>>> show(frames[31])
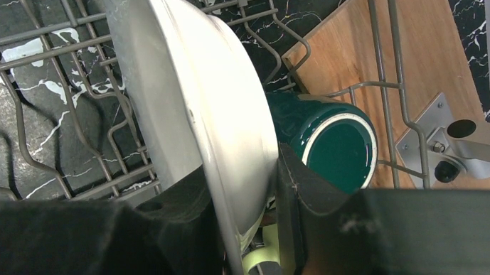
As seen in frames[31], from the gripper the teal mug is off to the right.
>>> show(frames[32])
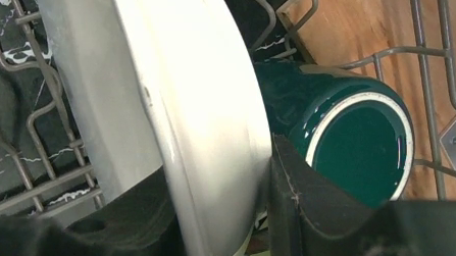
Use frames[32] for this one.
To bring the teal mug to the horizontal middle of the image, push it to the left.
